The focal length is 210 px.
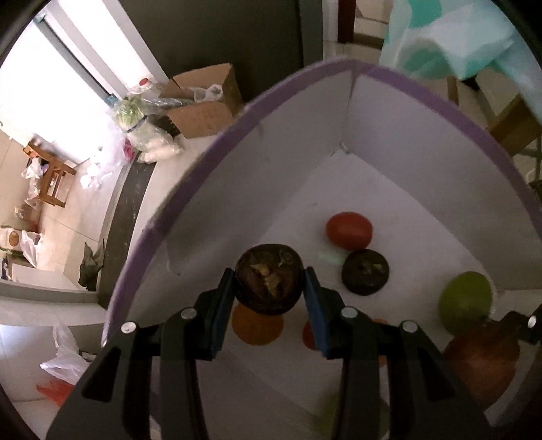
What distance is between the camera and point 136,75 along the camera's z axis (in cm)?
60.3

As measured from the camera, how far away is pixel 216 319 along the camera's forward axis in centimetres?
7.7

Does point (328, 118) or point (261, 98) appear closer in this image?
point (261, 98)

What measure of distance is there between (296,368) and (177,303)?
4.74 inches

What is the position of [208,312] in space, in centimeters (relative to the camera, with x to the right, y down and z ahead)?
(-2.6, 3.8, 8.0)

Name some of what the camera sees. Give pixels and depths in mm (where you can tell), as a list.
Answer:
- dark mangosteen (269, 276): 107 mm
- red tomato (349, 230): 159 mm
- green apple (466, 301)
- wooden stool (51, 176)
- cardboard carton (203, 102): 616 mm

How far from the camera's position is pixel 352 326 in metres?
0.067

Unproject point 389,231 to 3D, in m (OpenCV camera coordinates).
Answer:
(0.115, 0.009, 0.178)

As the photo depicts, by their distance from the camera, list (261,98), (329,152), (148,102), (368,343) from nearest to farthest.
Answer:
(368,343)
(261,98)
(329,152)
(148,102)

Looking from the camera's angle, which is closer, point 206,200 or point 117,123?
point 206,200

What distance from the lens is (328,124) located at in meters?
0.159

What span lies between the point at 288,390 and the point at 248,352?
0.185ft

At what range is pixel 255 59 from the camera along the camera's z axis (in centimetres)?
59.0

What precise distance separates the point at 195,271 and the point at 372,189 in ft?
0.588

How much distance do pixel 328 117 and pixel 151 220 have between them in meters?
0.150

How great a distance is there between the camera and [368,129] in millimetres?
159

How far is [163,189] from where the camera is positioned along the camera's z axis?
75.7 centimetres

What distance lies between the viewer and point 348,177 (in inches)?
7.83
